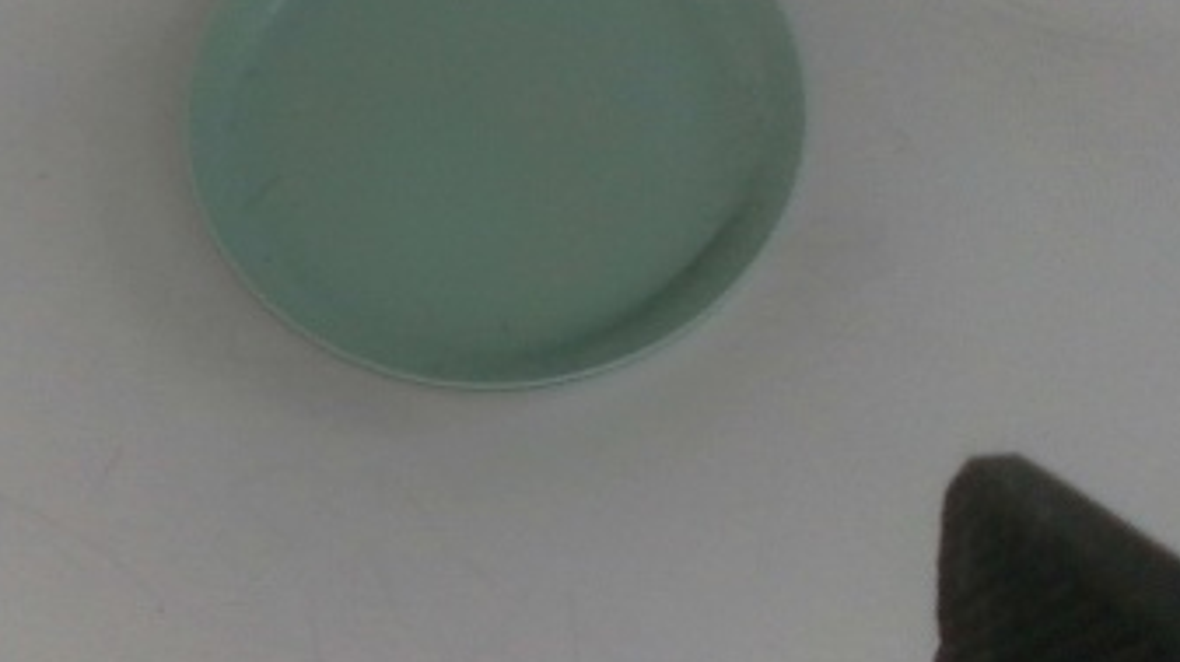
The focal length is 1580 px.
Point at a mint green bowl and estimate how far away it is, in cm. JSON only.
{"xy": [498, 103], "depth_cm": 50.9}
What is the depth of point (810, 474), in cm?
44.5
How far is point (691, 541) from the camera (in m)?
0.437
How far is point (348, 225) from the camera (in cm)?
48.9
